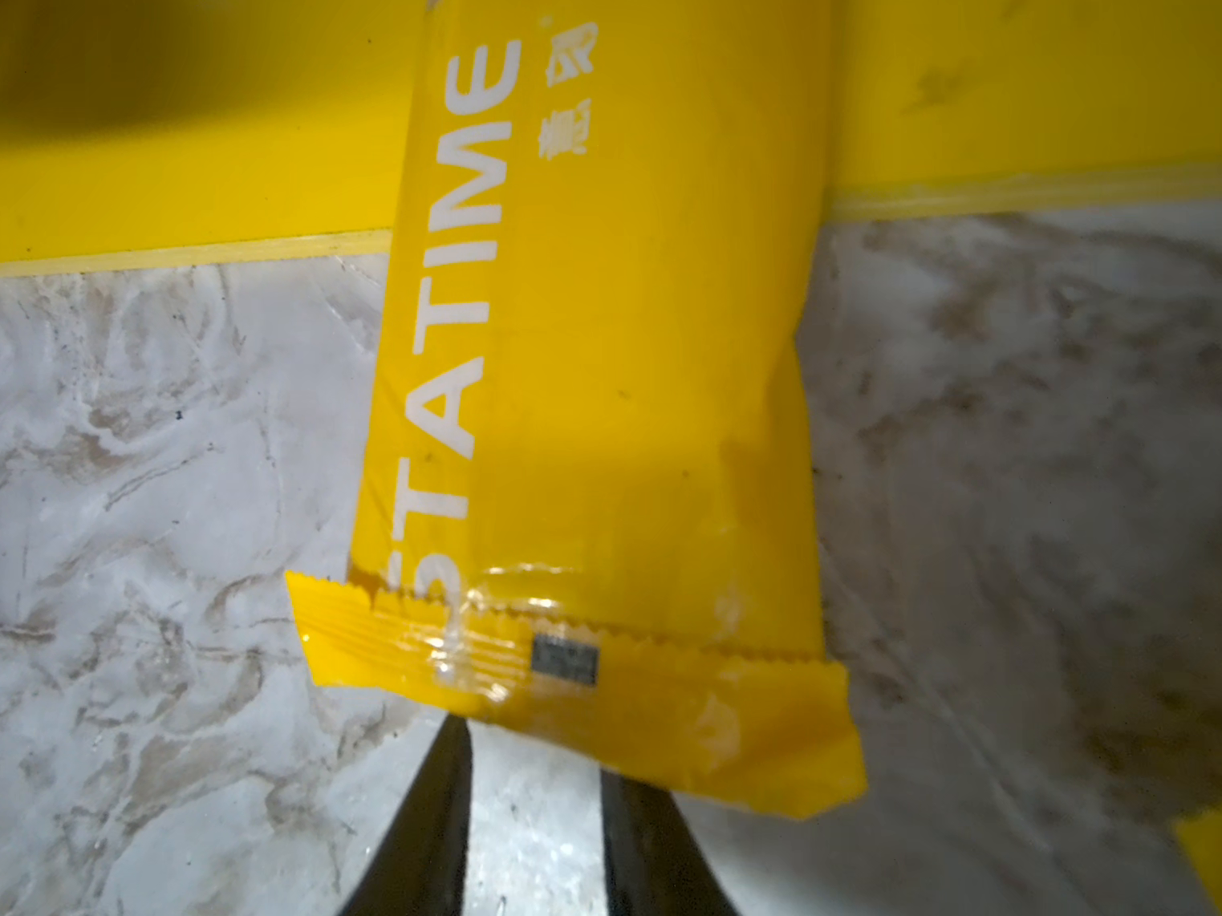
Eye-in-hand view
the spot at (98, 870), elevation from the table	0.0 cm
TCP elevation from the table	2.5 cm
